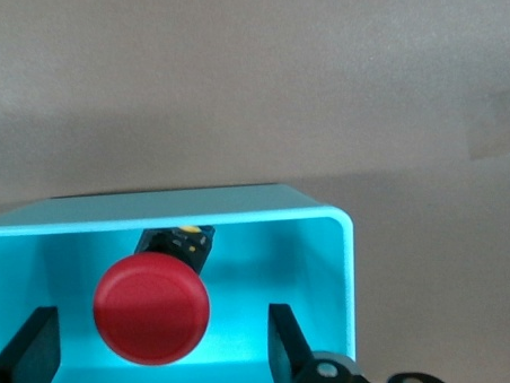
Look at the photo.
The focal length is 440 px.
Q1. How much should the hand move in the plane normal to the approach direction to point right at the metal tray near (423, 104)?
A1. I don't see the metal tray anywhere in the frame.

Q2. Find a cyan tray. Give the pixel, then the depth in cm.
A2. (330, 253), 15.7 centimetres

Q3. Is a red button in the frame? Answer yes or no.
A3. Yes

